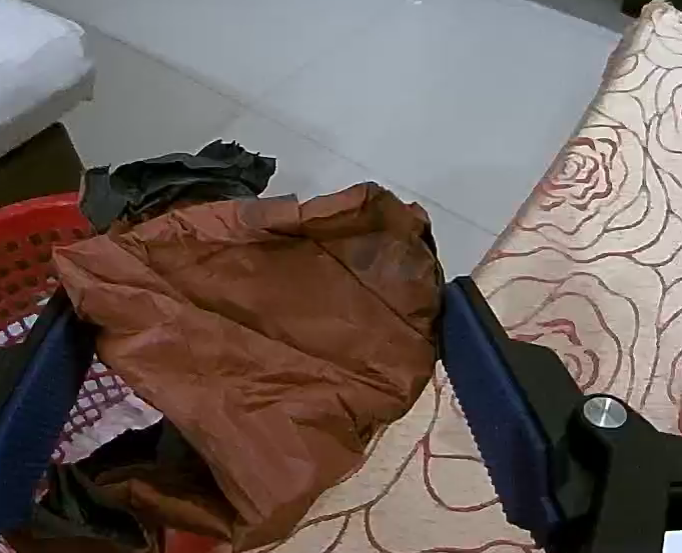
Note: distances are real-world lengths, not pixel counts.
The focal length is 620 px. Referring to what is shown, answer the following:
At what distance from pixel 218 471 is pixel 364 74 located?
3.540 ft

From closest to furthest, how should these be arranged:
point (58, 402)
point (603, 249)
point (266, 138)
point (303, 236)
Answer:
point (58, 402), point (303, 236), point (603, 249), point (266, 138)

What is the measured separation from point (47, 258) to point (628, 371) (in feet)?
1.012

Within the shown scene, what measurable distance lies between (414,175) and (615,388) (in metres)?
0.691

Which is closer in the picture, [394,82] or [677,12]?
[677,12]

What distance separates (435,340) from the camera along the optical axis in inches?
4.69

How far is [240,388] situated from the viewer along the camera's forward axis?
4.16 inches

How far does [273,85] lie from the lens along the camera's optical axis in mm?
1092

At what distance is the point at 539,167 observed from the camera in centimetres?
92.8

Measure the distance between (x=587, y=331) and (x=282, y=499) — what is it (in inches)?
9.36

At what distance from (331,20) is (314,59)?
15.5 centimetres

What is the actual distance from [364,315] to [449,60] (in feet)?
3.595

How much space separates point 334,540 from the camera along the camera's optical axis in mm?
246

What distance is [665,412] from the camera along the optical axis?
26.8cm

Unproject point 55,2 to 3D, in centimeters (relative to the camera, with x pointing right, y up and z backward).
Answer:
(-76.7, 71.7, -141.3)

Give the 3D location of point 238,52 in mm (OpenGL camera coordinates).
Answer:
(-203, 449, -1173)

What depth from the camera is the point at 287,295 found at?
112 millimetres

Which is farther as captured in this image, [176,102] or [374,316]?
[176,102]

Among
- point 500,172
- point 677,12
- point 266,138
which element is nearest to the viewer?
point 677,12

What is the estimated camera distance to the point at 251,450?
0.103 meters

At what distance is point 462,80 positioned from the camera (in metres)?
1.070

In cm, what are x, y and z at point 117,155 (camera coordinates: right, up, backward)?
(-38.3, 20.1, -99.9)

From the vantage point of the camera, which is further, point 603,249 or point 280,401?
point 603,249
